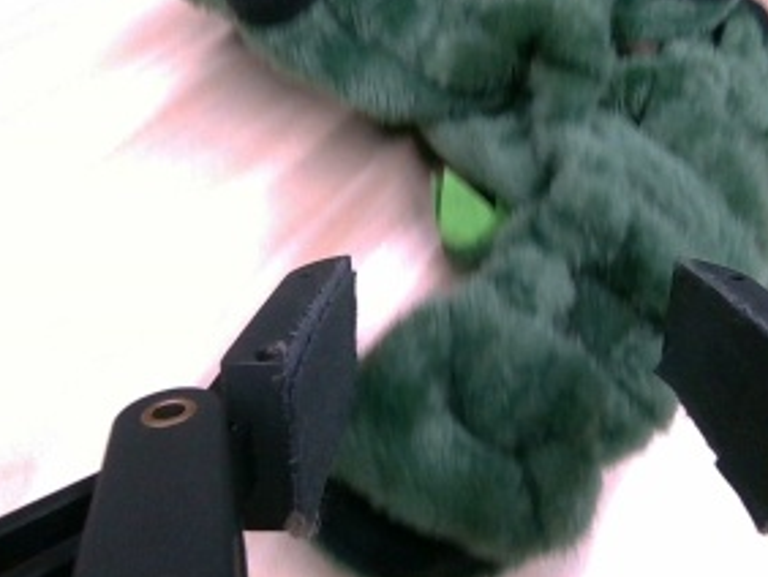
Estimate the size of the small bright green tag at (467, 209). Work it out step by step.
Actual span ≈ 2.1 cm
Endpoints: (467, 183), (467, 259)
Span in pixels = 259 - 183 = 76 px
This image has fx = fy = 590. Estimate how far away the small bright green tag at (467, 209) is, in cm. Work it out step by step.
Depth = focal length × actual span / span in pixels = 590 × 2.1 / 76 = 16.3 cm
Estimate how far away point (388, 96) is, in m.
0.159
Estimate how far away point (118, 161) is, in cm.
16.6
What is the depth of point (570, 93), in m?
0.154
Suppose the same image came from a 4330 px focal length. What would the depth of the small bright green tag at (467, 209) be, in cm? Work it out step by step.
Depth = focal length × actual span / span in pixels = 4330 × 2.1 / 76 = 119.6 cm
